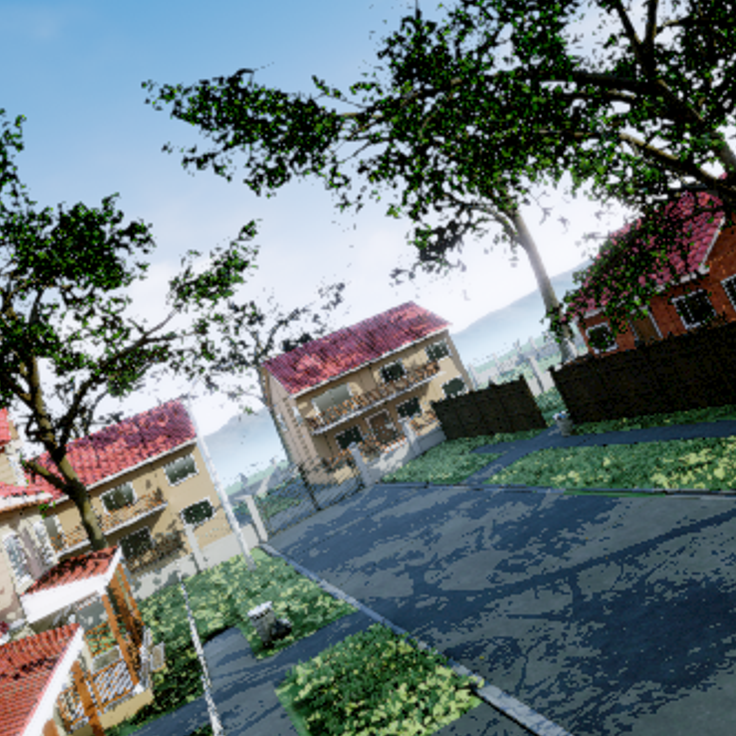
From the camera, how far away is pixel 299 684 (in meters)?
16.7

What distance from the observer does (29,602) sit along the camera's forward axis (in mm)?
19682

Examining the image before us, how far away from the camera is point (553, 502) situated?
69.3ft

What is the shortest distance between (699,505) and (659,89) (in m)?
8.99

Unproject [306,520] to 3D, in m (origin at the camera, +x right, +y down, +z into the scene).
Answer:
(-3.13, 7.80, 39.96)

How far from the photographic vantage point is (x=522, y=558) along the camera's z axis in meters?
17.8

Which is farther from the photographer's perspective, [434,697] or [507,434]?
[507,434]

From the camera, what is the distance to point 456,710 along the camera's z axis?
12414 mm

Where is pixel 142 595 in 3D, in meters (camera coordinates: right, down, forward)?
(-10.94, 10.81, 37.91)

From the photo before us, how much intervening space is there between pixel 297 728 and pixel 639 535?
25.8 ft

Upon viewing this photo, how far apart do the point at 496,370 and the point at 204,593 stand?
163ft

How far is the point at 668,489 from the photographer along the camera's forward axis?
17.4 metres

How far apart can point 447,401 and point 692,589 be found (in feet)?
94.4

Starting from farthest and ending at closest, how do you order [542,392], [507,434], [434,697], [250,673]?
[542,392] > [507,434] > [250,673] > [434,697]

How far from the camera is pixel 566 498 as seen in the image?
2095 centimetres

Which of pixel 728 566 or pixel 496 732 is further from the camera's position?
pixel 728 566

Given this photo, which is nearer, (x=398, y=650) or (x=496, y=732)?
(x=496, y=732)

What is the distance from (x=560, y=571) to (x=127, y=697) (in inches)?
467

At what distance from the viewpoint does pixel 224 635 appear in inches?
950

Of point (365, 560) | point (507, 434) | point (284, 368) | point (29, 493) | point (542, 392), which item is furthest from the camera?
point (284, 368)

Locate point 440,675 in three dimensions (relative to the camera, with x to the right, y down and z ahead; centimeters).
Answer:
(142, 549, 1399)

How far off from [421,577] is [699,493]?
7.74 metres

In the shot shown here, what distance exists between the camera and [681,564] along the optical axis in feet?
43.9
